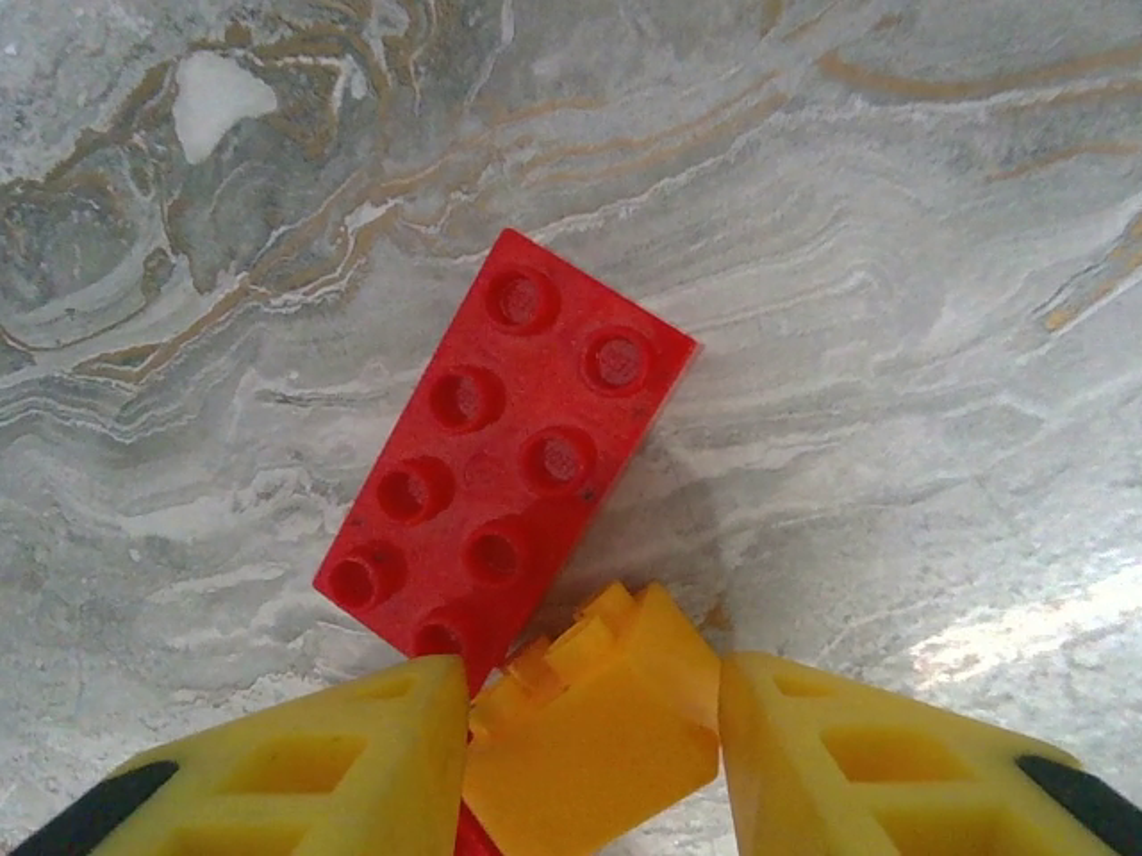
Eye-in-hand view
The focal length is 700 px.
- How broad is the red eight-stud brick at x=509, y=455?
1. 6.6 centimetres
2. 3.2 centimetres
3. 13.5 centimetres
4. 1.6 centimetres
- 2.
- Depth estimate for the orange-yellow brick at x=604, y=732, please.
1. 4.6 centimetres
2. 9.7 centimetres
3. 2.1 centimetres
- 2.
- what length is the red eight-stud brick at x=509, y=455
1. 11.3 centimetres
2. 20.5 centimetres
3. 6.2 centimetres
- 3.
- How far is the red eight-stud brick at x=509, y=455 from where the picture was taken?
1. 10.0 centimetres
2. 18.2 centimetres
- 1.
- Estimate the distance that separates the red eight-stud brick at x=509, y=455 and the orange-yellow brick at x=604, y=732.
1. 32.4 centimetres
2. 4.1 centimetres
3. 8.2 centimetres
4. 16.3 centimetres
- 2.
